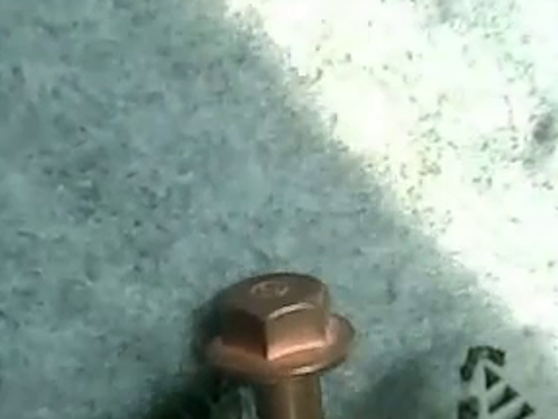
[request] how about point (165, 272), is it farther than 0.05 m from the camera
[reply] yes
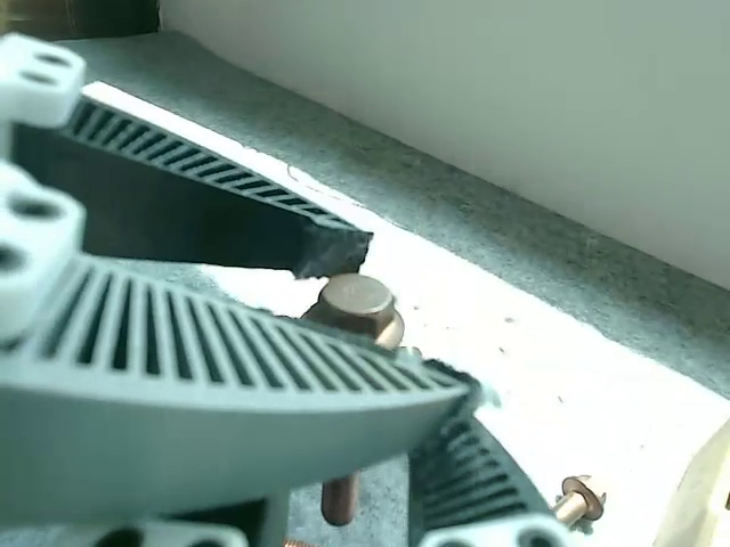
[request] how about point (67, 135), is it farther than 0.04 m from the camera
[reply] yes
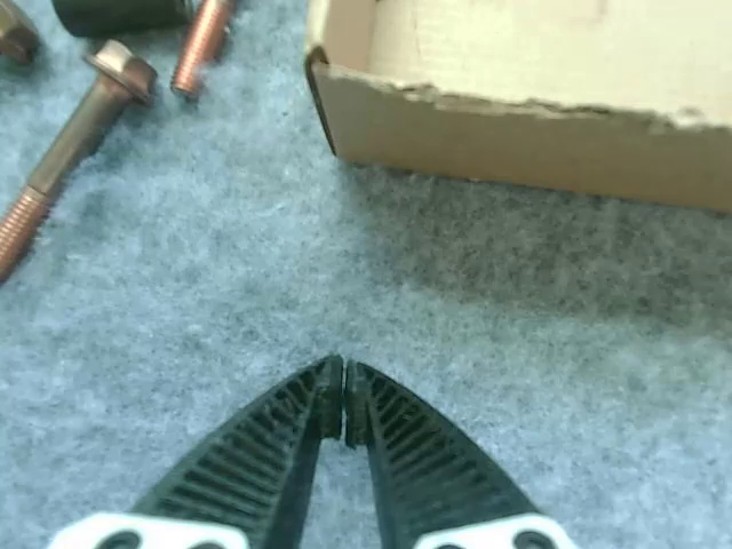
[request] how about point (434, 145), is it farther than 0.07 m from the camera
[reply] yes
